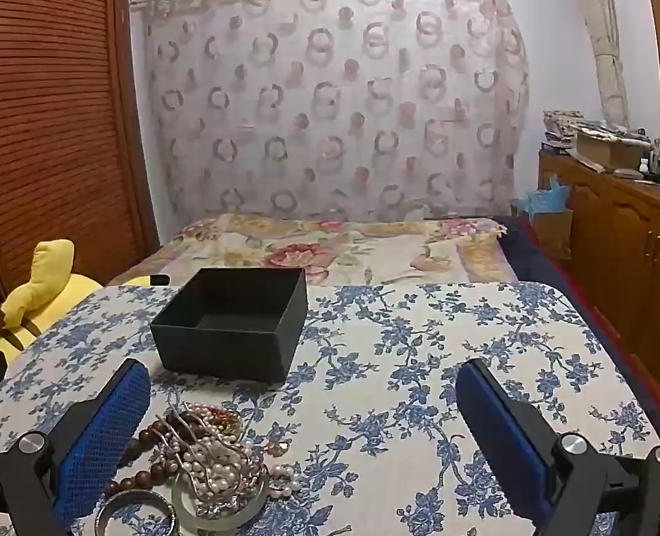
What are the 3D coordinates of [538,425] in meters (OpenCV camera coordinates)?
(0.050, 0.038, 0.075)

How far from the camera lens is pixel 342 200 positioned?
2.257 metres

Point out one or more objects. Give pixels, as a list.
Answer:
- silver bangle [137,520]
- pale jade bangle [219,517]

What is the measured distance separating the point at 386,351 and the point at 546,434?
0.973ft

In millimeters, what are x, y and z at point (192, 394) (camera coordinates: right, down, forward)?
(-125, 117, 319)

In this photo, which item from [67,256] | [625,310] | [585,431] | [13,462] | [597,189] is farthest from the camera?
[597,189]

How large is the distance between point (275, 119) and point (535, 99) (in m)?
1.595

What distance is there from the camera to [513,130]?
6.403 feet

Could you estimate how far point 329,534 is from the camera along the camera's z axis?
0.636 ft

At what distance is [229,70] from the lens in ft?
6.490

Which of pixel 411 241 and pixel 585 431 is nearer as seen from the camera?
pixel 585 431

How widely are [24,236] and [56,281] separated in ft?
1.062

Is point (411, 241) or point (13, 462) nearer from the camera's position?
point (13, 462)

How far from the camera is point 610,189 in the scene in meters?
1.319

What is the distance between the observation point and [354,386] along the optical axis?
12.73 inches

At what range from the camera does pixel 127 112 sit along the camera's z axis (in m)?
1.258

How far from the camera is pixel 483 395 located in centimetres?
9.3

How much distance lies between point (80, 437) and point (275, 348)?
0.247 metres
